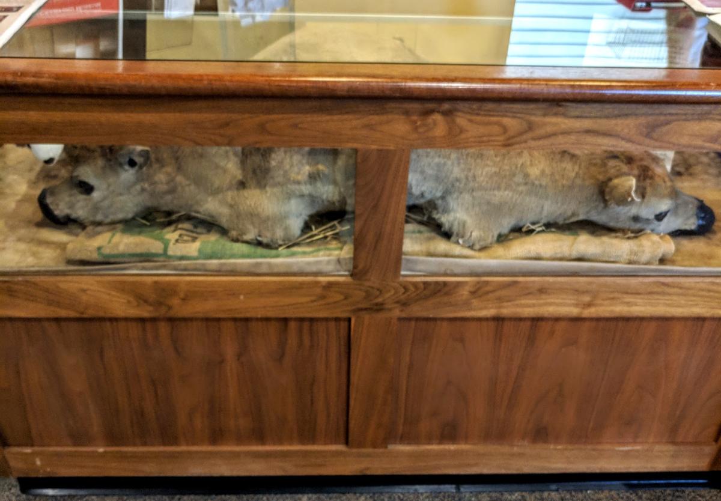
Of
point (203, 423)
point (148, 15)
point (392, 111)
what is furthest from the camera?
point (203, 423)

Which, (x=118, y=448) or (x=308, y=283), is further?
(x=118, y=448)

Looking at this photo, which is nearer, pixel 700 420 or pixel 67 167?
pixel 67 167

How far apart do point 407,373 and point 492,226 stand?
26 centimetres

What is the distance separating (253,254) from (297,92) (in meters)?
0.27

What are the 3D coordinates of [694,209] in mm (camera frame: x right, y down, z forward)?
(489, -60, 985)

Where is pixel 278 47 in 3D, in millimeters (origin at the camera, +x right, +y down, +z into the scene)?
(-102, -252, 835)

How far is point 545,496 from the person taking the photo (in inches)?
46.9

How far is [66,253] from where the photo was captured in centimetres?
93

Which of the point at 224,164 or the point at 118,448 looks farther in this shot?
the point at 118,448

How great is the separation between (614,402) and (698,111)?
0.50 m

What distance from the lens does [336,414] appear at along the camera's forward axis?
1080mm

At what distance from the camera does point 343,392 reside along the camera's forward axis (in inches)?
41.3

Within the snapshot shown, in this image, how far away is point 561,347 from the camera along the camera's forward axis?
1.00 m

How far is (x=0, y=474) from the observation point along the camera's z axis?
1139 mm

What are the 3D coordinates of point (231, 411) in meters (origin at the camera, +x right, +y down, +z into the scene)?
(-0.20, 0.26, 1.07)

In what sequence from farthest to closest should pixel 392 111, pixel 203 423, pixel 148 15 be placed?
pixel 203 423, pixel 148 15, pixel 392 111

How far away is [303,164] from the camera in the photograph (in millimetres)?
890

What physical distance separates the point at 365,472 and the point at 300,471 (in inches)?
4.4

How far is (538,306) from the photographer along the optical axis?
3.10 ft

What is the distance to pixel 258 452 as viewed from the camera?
1115 mm

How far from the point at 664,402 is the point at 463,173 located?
52 centimetres

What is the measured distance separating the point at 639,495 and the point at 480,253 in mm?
598
